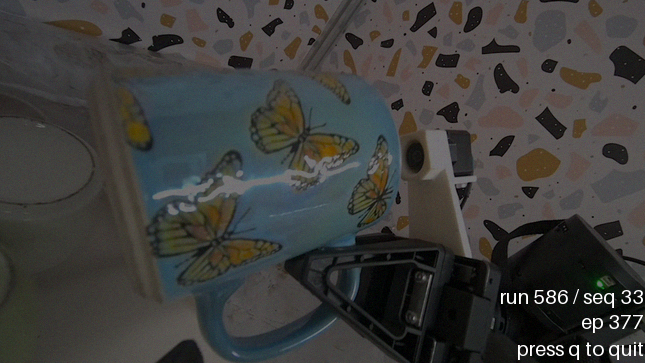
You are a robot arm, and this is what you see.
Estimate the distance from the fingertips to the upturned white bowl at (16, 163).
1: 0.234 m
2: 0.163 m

1

